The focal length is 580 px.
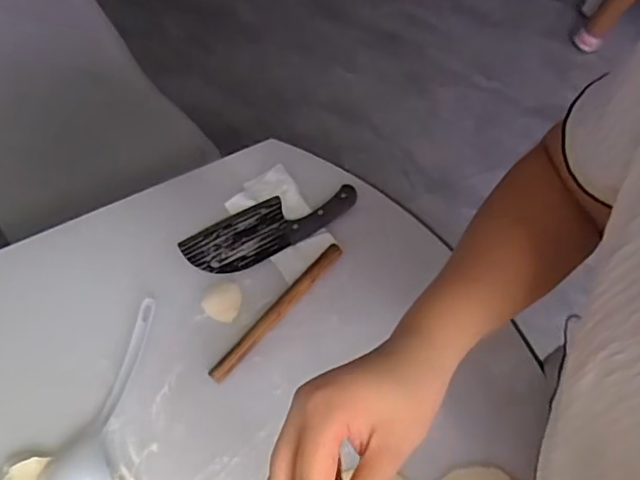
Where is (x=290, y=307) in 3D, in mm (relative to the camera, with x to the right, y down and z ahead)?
(-38, 86, 744)

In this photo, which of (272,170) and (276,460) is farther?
(272,170)

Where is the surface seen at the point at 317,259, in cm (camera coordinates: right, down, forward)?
(-0.4, 2.6, 77.8)

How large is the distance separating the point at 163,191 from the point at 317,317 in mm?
306

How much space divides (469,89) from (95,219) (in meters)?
1.52

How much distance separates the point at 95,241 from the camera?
829 mm

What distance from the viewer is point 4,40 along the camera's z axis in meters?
1.21

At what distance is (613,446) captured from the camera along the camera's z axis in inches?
12.17

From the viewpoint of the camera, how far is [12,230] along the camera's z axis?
4.182ft

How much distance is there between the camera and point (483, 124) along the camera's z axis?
6.576 ft

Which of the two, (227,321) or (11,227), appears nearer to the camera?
(227,321)

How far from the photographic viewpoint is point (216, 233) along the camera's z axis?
82.6 cm

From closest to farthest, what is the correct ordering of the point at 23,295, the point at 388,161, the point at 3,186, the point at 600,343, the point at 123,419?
the point at 600,343 → the point at 123,419 → the point at 23,295 → the point at 3,186 → the point at 388,161

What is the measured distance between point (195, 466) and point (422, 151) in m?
1.52

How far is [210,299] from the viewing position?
2.492 ft

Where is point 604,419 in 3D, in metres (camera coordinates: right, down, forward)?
(0.154, 0.097, 0.314)

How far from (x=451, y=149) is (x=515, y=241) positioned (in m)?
1.68

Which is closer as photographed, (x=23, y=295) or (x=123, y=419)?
(x=123, y=419)

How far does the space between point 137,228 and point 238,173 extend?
0.549 ft

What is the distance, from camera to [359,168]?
199.1 centimetres

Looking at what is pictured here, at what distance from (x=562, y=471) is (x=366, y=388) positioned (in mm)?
154

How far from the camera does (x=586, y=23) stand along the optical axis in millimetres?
1960

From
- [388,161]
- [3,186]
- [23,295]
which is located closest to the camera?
[23,295]
